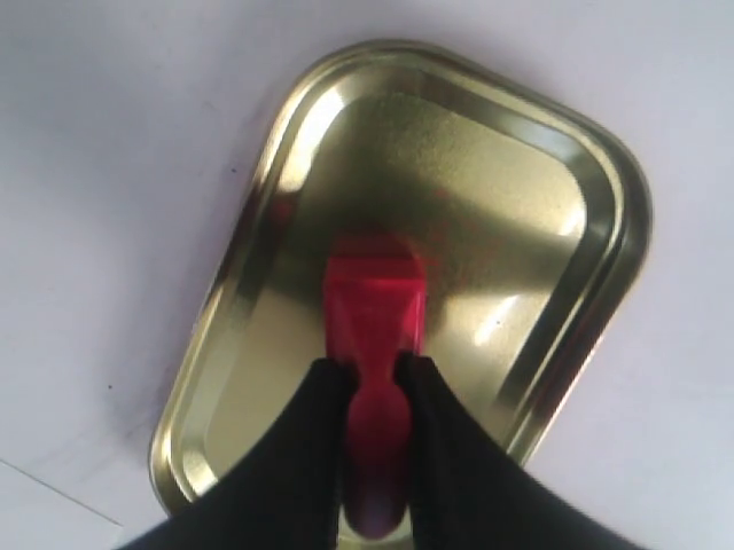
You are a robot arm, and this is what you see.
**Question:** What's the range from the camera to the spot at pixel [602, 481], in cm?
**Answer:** 15.1 cm, roughly.

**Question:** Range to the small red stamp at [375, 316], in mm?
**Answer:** Somewhere near 114 mm.

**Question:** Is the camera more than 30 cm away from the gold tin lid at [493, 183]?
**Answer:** no

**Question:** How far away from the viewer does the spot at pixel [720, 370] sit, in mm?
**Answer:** Looks like 139 mm.

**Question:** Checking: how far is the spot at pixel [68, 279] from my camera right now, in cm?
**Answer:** About 14.0 cm.

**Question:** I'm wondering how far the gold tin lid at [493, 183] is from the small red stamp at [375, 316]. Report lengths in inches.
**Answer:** Looks like 1.7 in.

